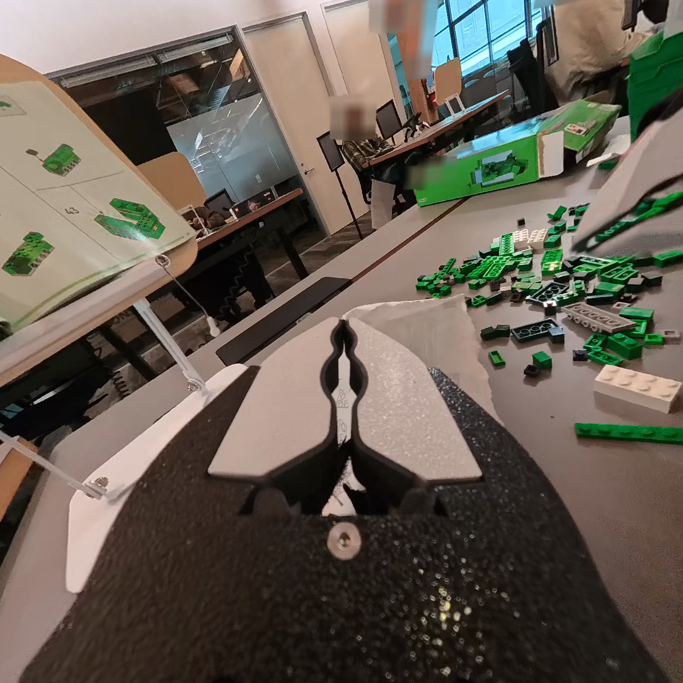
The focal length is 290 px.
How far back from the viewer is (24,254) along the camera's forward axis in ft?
0.691

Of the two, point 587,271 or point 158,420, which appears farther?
point 158,420

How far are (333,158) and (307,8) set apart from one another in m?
2.347

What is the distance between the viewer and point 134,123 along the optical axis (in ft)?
3.806

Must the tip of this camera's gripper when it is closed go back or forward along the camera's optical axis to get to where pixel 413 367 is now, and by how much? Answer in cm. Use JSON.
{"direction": "back", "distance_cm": 4.8}

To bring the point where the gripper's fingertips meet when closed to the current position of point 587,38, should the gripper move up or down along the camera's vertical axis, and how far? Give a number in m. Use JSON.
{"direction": "up", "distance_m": 1.473}

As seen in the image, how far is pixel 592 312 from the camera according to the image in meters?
0.220

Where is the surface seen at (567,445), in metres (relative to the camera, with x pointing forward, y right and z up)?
(0.162, 0.128, -0.059)

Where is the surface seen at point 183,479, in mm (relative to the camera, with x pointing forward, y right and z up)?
(62, -34, -30)

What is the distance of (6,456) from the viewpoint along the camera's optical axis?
0.371 m

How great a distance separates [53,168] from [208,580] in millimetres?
362

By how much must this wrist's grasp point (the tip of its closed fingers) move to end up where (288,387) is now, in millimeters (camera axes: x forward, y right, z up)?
(-57, -17, -23)

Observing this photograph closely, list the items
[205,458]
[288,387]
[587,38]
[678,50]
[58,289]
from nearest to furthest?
[205,458]
[288,387]
[58,289]
[678,50]
[587,38]

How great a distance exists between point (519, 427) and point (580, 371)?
0.204ft

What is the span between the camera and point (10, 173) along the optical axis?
22.7cm

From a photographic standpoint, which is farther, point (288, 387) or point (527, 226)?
point (527, 226)

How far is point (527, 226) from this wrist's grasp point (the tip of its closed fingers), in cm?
39.4

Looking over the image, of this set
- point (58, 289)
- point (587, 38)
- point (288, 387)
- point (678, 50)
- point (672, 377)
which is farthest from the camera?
point (587, 38)

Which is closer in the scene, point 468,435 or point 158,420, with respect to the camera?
point 468,435

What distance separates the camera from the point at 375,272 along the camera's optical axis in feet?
1.610

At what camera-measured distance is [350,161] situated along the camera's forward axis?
9.587ft

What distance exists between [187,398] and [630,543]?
42.3 cm

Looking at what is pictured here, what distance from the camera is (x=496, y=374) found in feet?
0.728

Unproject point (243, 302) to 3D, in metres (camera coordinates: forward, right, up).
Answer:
(3.293, -1.130, 0.444)

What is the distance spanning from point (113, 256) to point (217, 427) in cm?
26.3

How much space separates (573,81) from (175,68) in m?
3.592

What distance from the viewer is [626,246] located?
0.143 meters
